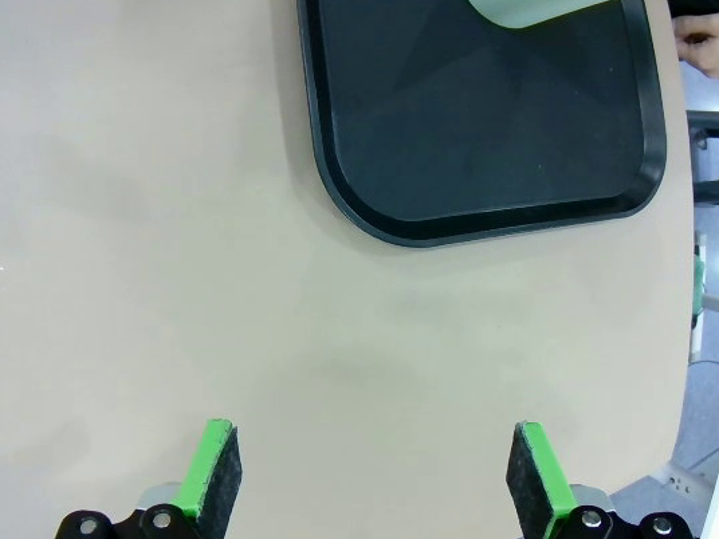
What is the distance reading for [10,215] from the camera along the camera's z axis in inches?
8.71

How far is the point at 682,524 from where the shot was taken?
7.5 cm

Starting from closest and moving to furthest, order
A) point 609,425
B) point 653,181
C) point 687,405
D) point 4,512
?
1. point 4,512
2. point 653,181
3. point 609,425
4. point 687,405

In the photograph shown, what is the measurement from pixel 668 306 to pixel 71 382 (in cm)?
45.1

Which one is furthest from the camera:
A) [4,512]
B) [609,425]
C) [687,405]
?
[687,405]

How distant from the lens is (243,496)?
28.2cm

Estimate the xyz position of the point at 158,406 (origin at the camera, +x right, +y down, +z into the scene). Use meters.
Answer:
(-0.118, 0.079, 0.260)

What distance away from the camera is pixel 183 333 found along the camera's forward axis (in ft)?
0.849

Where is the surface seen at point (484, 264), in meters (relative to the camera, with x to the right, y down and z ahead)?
(0.080, -0.003, 0.303)

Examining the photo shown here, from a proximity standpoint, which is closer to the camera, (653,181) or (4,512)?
(4,512)

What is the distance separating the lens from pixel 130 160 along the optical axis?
0.780 feet

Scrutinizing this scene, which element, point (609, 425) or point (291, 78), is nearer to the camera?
point (291, 78)

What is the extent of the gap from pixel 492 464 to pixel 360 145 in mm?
245

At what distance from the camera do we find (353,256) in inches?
11.00

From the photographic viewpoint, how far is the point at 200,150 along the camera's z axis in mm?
248

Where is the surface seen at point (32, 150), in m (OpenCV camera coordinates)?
(-0.181, -0.068, 0.220)

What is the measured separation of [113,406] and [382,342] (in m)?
0.169

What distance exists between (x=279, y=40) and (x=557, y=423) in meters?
0.330

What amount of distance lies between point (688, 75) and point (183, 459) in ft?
6.555

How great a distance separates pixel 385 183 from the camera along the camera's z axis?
273 millimetres

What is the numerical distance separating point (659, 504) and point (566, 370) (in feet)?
6.652

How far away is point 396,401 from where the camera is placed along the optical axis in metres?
0.301
